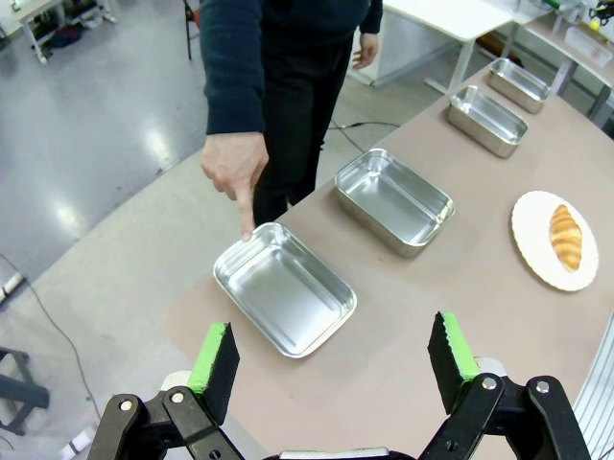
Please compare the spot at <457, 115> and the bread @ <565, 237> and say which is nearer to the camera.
bread @ <565, 237>

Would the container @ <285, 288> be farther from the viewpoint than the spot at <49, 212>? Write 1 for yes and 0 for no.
0

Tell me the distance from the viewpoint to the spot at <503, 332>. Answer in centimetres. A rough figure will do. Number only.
48

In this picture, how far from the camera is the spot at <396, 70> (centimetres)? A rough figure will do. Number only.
218

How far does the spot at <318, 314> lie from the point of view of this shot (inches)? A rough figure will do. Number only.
20

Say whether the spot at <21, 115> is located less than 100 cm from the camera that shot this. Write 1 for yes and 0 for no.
0

